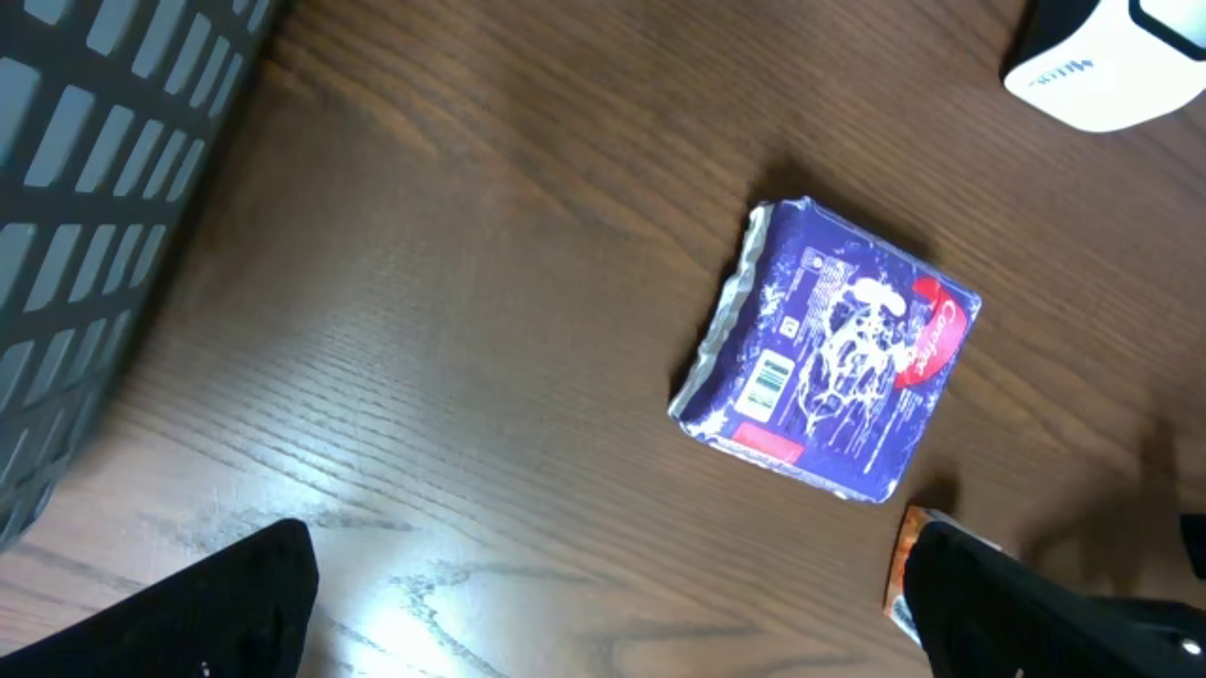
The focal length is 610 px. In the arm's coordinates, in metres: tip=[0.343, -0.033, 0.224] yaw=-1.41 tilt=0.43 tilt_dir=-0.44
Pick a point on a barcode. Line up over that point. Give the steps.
Barcode: pixel (764, 388)
Spot straight below the gripper: (491, 359)
Gap right in the picture ≈ 0.126 m
Gap up in the picture ≈ -0.009 m
Picture right, in the arm's axes = (cos(yaw), sin(yaw)) = (cos(-1.41), sin(-1.41)) = (0.160, -0.987)
Picture up, in the arm's axes = (-sin(yaw), cos(yaw)) = (0.987, 0.160)
Move = gap right × picture right + gap up × picture up = 0.126 × (0.160, -0.987) + (-0.009) × (0.987, 0.160) = (0.011, -0.126) m
Goal = tip + move = (0.343, -0.033) + (0.011, -0.126) = (0.354, -0.159) m
Length of the move = √(0.011² + (-0.126)²) = 0.126 m
Lined up before moving (within 0.02 m)? 0.126 ≥ 0.02, so no
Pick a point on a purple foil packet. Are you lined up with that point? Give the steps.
Purple foil packet: pixel (843, 321)
Spot straight below the gripper: (491, 359)
Gap right in the picture ≈ 0.166 m
Gap up in the picture ≈ 0.024 m
Picture right, in the arm's axes = (cos(yaw), sin(yaw)) = (cos(-1.41), sin(-1.41)) = (0.160, -0.987)
Picture up, in the arm's axes = (-sin(yaw), cos(yaw)) = (0.987, 0.160)
Move = gap right × picture right + gap up × picture up = 0.166 × (0.160, -0.987) + 0.024 × (0.987, 0.160) = (0.050, -0.160) m
Goal = tip + move = (0.343, -0.033) + (0.050, -0.160) = (0.393, -0.193) m
Length of the move = √(0.050² + (-0.160)²) = 0.168 m
Lined up (within 0.02 m)? 0.168 ≥ 0.02, so no
